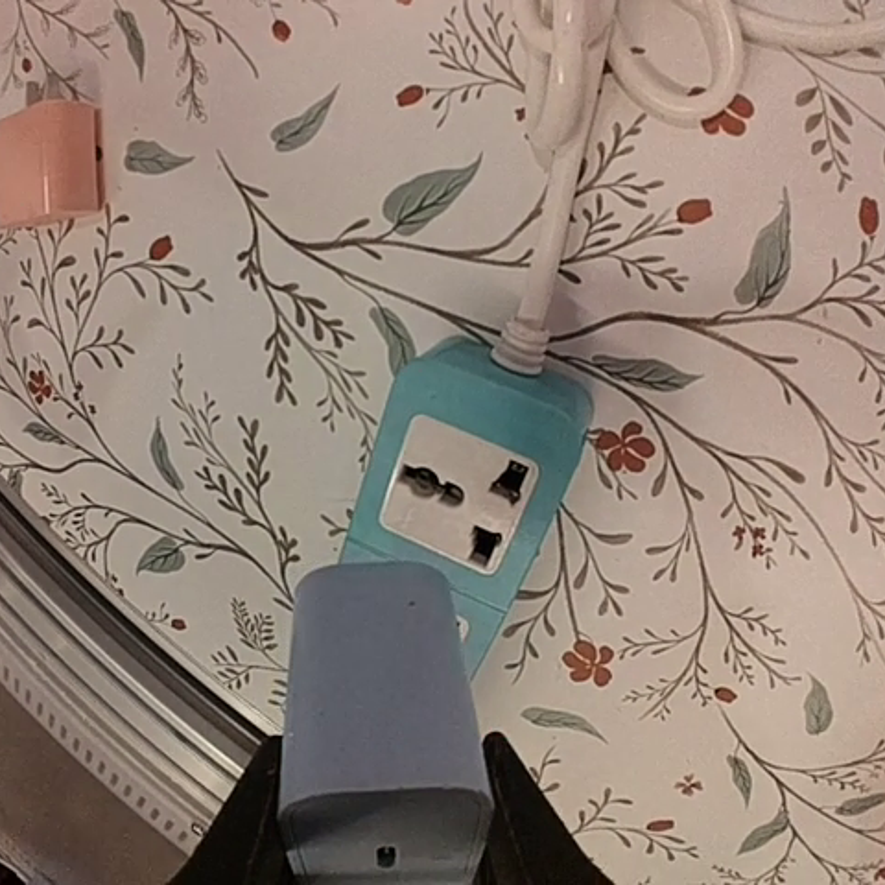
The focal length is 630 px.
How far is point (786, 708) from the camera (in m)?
0.164
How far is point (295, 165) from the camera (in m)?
0.177
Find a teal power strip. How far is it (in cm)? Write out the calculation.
Pixel: (430, 507)
Endpoints: (369, 464), (544, 536)
Apparent size = sqrt((544 - 369)^2 + (536 - 464)^2) = 189 px
True size ≈ 4.8 cm
Distance from the camera = focal length * true size / apparent size = 630 * 4.8 / 189 = 16.0 cm
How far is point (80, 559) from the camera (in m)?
0.286
